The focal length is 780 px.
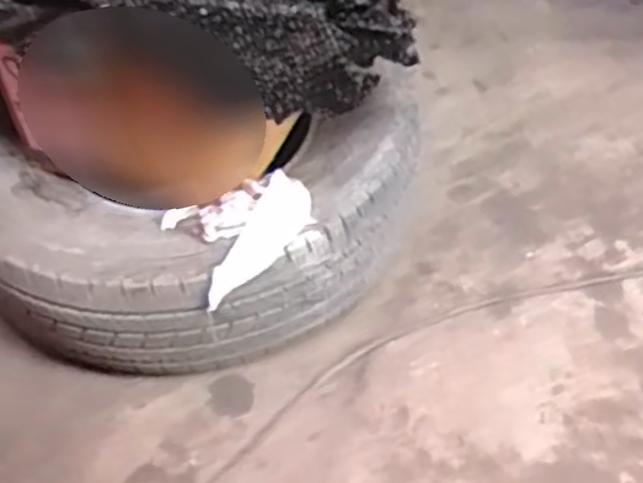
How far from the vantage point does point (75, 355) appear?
44.26 inches

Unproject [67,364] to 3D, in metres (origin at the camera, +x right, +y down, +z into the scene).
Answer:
(-0.370, 0.177, 1.175)

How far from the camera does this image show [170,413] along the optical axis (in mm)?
1104

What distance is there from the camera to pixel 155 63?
943 millimetres

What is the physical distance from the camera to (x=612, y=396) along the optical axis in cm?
105.1

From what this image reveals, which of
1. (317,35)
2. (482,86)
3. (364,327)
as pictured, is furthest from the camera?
(482,86)

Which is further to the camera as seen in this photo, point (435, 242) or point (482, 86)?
point (482, 86)

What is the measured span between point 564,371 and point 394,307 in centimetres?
26.1

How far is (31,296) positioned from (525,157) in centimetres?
83.4

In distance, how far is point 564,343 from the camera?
1106mm

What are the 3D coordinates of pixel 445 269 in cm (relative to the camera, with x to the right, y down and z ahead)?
(19.2, 4.3, 120.6)

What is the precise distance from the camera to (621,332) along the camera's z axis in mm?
1115

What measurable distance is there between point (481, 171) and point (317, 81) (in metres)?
0.55

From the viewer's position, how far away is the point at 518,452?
1.00m

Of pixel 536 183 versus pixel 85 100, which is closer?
pixel 85 100

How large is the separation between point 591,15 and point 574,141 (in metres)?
0.46

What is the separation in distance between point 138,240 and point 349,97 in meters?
0.34

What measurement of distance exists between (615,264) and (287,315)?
0.52 m

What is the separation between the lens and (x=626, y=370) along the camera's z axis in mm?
1074

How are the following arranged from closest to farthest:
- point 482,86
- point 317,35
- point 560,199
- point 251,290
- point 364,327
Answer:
1. point 317,35
2. point 251,290
3. point 364,327
4. point 560,199
5. point 482,86

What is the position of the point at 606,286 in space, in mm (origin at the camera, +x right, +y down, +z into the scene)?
(431, 69, 1169)

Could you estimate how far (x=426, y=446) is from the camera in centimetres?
102.0

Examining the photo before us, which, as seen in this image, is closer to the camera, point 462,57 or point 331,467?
point 331,467
